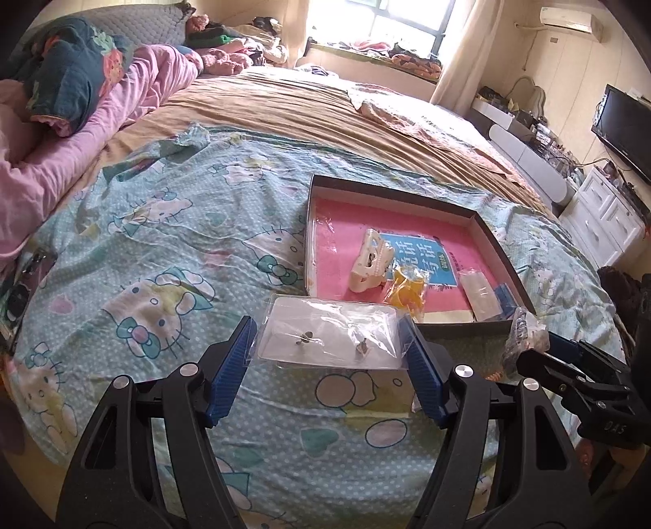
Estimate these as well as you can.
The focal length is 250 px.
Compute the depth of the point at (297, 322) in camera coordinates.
It's roughly 11.8 centimetres from the lens.
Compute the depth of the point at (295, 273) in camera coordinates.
It's roughly 26.1 centimetres from the lens.
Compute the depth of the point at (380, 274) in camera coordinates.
It's roughly 24.8 centimetres from the lens.
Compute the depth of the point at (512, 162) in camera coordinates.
It's roughly 148.8 centimetres from the lens.
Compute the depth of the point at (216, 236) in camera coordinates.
It's roughly 28.0 centimetres from the lens.
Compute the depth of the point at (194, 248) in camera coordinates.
It's roughly 25.9 centimetres from the lens.
